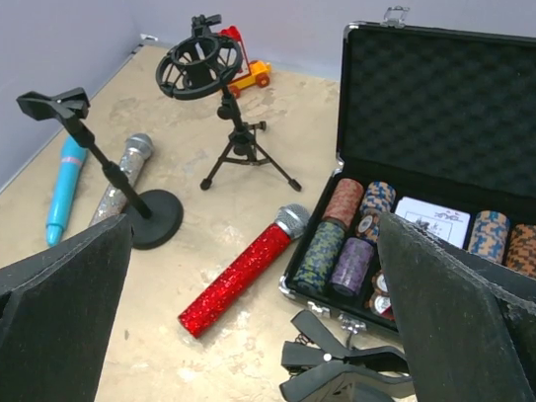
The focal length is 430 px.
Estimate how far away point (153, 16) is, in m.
1.022
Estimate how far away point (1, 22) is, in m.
0.812
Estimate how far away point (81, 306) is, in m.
0.106
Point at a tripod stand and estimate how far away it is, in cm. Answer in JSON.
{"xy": [199, 65], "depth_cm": 43.2}
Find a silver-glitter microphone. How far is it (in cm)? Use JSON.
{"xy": [138, 142], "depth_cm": 77.1}
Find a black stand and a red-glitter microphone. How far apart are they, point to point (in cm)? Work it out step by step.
Black stand: at (153, 209), depth ≈ 70.6 cm
Red-glitter microphone: at (283, 231), depth ≈ 59.9 cm
Offset across the image ≈ 20.8 cm
Depth offset = 70.6 − 59.9 = 10.7 cm
Straight-line distance = √(offset across the image² + depth offset²) = √(20.8² + 10.7²) = 23.4 cm
